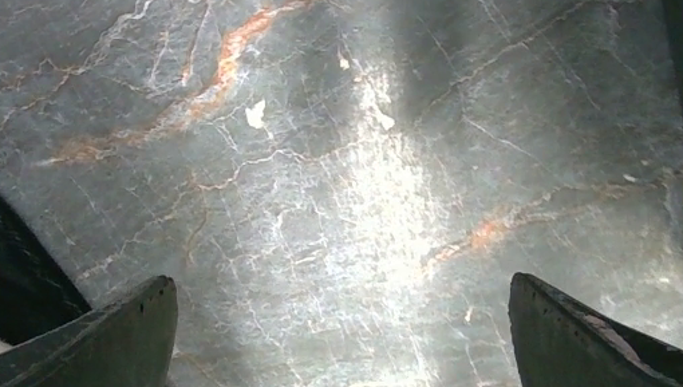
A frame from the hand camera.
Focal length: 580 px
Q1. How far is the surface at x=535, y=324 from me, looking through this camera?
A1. It's about 13 centimetres away.

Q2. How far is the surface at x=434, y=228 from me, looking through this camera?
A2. It's about 22 centimetres away.

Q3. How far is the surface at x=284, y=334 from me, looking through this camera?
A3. It's about 25 centimetres away.

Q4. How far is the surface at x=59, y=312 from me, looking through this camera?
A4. It's about 25 centimetres away.

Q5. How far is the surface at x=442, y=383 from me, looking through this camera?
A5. It's about 25 centimetres away.

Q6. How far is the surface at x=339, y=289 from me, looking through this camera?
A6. It's about 24 centimetres away.

